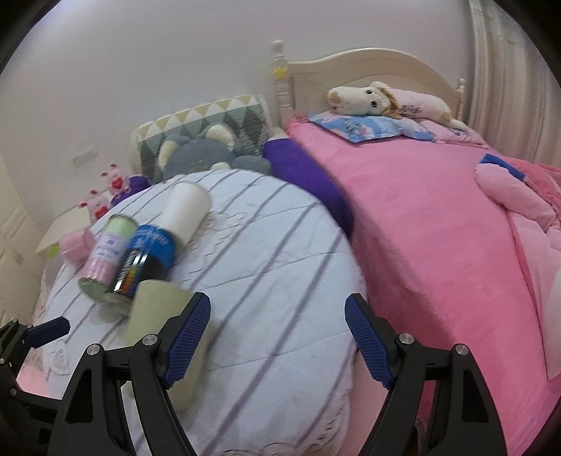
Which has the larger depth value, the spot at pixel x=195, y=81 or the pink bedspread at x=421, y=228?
The spot at pixel x=195, y=81.
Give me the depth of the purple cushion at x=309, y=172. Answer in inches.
27.2 in.
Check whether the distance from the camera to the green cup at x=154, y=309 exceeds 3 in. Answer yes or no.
Yes.
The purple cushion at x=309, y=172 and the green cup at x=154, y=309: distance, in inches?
25.5 in.
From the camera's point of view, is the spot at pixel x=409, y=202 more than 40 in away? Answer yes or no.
No.
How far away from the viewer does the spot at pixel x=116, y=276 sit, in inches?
7.4 in.
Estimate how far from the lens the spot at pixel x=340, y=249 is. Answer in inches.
10.4 in.
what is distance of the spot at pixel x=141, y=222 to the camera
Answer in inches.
13.9 in.
